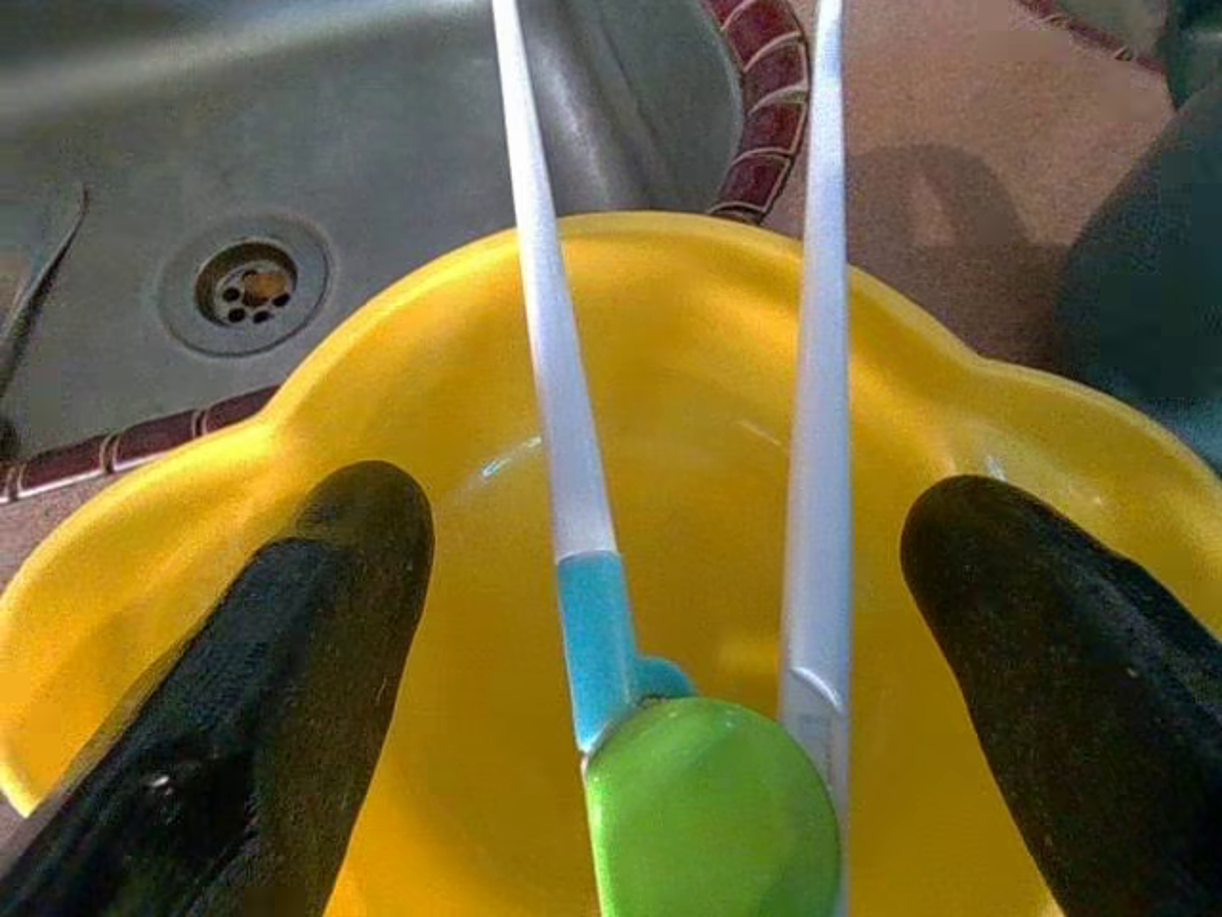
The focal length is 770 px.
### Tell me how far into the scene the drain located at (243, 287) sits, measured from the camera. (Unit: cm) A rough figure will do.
38 cm

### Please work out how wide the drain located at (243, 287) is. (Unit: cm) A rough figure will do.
8 cm

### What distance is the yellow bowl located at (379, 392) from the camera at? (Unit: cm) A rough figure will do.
11 cm

